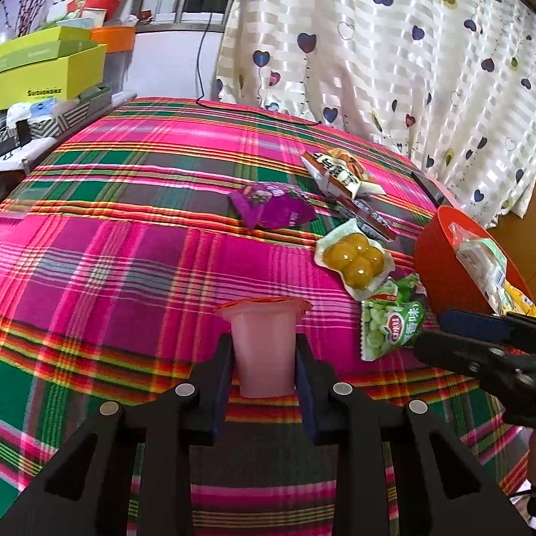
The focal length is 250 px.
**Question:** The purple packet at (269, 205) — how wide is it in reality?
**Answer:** 3.9 cm.

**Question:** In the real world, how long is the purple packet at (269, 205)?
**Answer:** 6.0 cm.

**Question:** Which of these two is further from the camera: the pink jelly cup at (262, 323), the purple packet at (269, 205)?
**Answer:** The purple packet.

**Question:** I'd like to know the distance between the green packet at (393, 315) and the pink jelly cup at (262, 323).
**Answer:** 10.1 cm.

